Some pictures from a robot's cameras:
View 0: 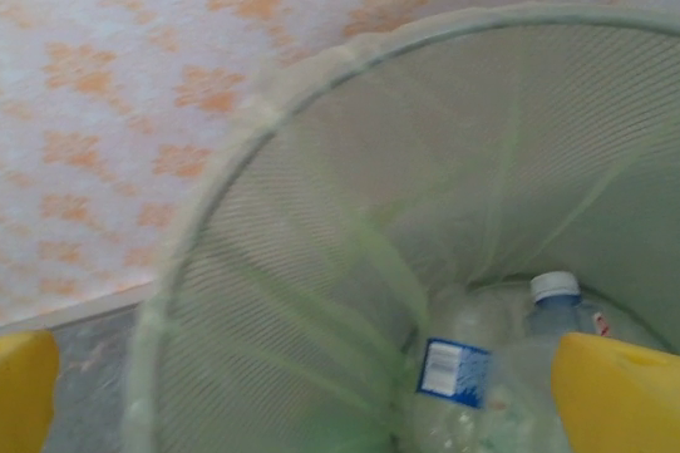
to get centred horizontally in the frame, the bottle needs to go left.
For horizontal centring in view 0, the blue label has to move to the left.
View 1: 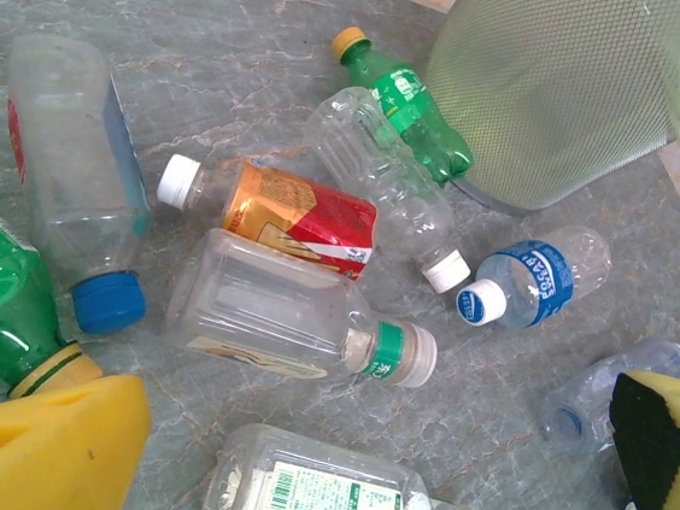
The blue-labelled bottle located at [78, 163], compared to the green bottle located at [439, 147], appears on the left side in the image.
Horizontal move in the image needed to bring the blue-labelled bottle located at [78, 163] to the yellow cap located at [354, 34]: right.
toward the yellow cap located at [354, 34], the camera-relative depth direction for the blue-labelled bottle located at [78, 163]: farther
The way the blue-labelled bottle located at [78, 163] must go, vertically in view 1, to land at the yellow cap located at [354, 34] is up.
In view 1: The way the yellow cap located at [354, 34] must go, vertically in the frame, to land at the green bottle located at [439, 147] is down.
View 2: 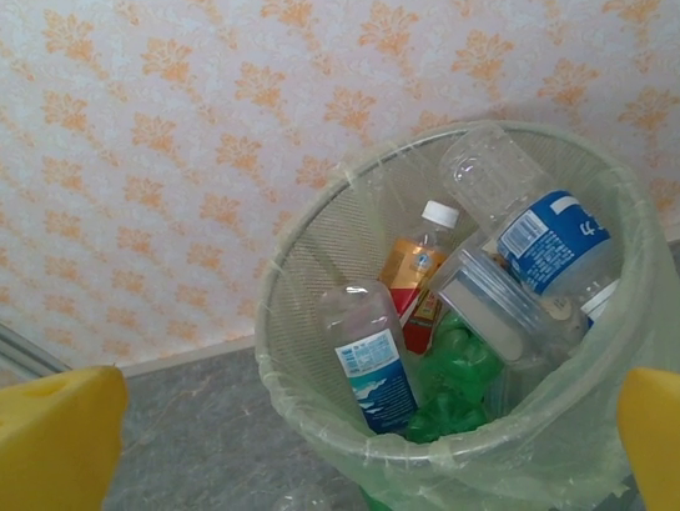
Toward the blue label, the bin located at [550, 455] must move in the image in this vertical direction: up.
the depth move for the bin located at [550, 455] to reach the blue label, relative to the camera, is farther
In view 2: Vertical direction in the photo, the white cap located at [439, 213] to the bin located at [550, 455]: down.
